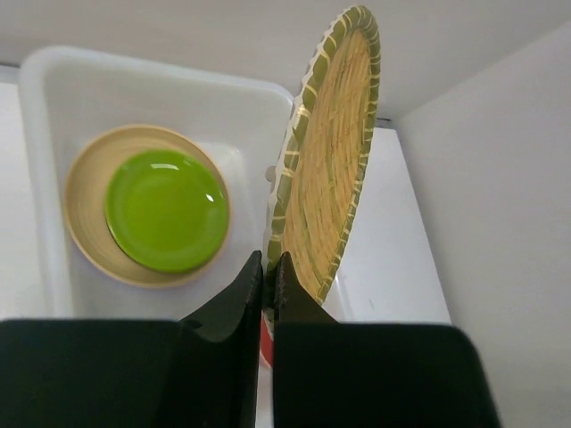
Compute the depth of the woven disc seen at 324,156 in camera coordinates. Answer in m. 0.203 meters
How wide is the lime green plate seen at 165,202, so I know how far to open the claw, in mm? 151 millimeters
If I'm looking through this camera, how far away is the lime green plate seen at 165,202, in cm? 43.0 centimeters
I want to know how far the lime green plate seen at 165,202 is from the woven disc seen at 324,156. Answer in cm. 28.4 centimeters
